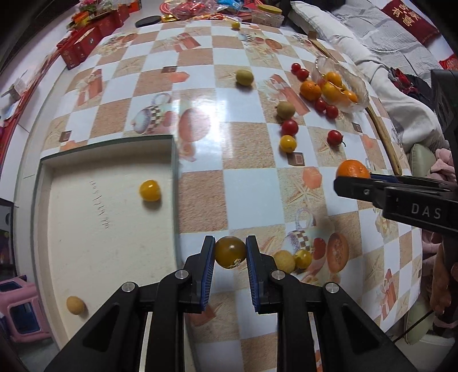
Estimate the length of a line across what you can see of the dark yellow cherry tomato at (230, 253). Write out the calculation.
Physical span ≈ 2.3 cm
Endpoints: (230, 235), (230, 268)
Span in the image = 268 − 235 = 33 px
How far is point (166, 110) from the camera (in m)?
0.21
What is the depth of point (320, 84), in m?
0.23
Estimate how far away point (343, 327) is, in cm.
4.1
